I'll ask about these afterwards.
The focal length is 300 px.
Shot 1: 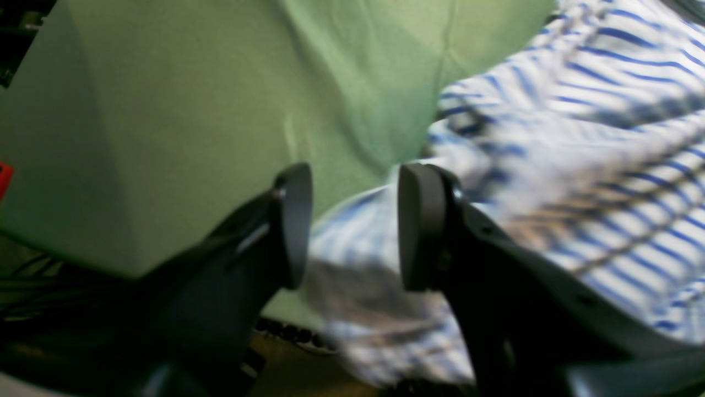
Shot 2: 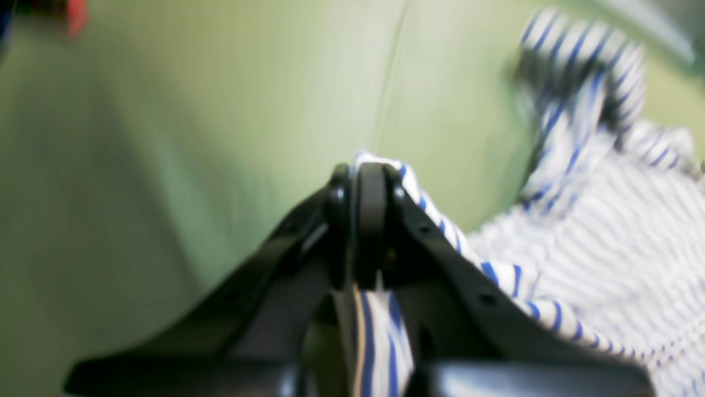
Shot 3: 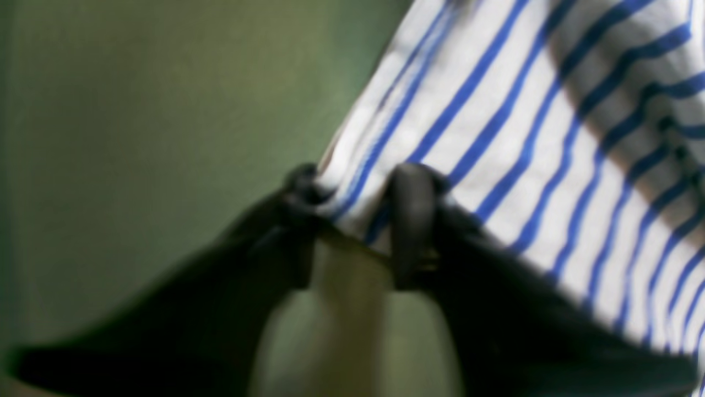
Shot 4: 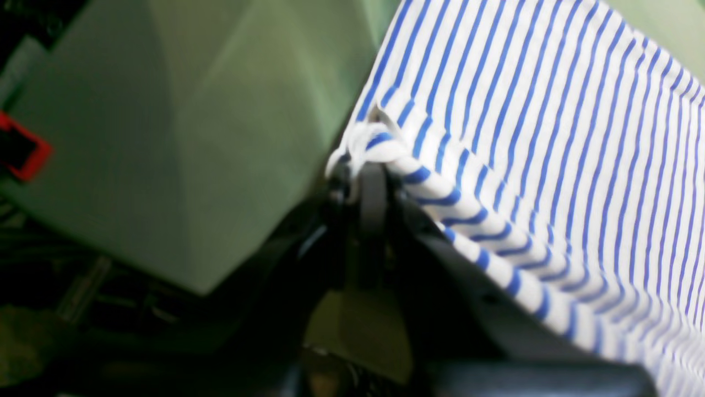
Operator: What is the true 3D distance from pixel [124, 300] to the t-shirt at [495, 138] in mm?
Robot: Looks like 1011 mm.
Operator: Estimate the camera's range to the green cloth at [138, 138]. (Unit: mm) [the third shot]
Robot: The camera is 118 mm from the green cloth at [138, 138].
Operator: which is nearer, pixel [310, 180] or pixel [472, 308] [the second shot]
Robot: Pixel [472, 308] sits closer.
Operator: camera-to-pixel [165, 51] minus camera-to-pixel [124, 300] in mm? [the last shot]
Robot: Roughly -595 mm.
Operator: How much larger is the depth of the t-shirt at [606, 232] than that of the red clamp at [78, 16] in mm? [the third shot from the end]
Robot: By about 64 mm.
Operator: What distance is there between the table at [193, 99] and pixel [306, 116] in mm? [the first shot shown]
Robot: Looks like 92 mm.
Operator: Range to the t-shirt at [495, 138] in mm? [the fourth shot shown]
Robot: About 244 mm from the camera.
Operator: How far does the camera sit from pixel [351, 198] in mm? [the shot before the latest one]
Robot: Approximately 117 mm.
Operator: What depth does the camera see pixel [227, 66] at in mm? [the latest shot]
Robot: That's 235 mm.
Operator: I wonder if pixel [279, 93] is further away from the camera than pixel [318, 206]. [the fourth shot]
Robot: yes
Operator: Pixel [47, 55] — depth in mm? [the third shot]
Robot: The depth is 114 mm.
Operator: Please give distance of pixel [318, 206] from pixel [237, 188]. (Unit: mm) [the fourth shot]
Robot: Around 149 mm, point to point.
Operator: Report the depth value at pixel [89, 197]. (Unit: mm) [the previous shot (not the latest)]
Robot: The camera is 115 mm from pixel [89, 197].
